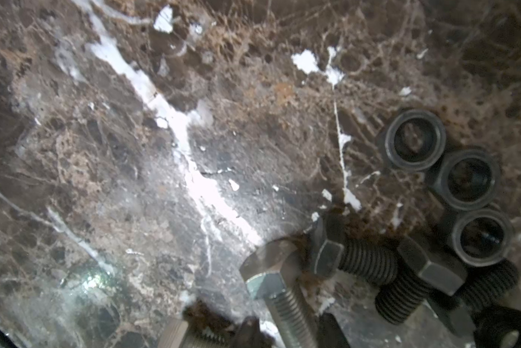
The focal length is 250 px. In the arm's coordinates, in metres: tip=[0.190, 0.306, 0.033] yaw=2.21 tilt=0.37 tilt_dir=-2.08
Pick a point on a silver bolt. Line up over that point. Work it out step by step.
Silver bolt: pixel (271, 270)
Where the gripper would land: (290, 316)
Error right in the image: about -0.006 m
Error up in the image: about 0.022 m
Image right, in the arm's axes = (cos(yaw), sin(yaw)) = (cos(2.21), sin(2.21)) = (-0.597, 0.803)
Image up, in the arm's axes = (-sin(yaw), cos(yaw)) = (-0.803, -0.597)
Move = error right * image right + error up * image up = -0.006 * (-0.597, 0.803) + 0.022 * (-0.803, -0.597) = (-0.014, -0.018) m
New position = tip + move = (0.190, 0.306) + (-0.014, -0.018) = (0.176, 0.288) m
Length of the move = sqrt((-0.014)^2 + (-0.018)^2) = 0.023 m
Lined up before the move (within 0.02 m)? 0.023 >= 0.02, so no
